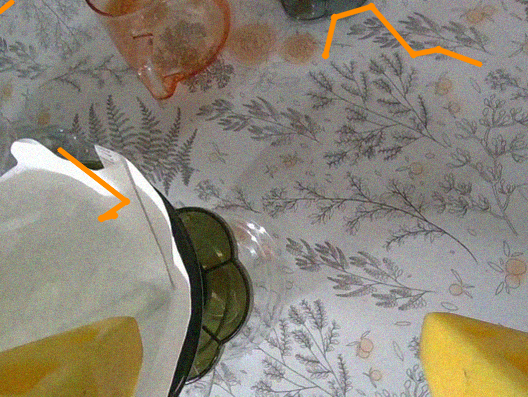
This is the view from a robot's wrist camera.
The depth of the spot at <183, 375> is 118 mm.
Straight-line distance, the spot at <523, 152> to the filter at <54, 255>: 295 mm.
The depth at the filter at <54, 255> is 139 mm.
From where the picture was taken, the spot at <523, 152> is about 269 mm away.
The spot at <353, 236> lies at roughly 289 mm from the camera.
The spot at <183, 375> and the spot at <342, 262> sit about 189 mm from each other.
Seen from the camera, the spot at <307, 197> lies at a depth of 302 mm.
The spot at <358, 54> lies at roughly 309 mm from the camera.
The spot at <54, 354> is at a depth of 74 mm.
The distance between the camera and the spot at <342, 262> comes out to 288 mm.
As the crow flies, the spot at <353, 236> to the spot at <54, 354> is 240 mm.
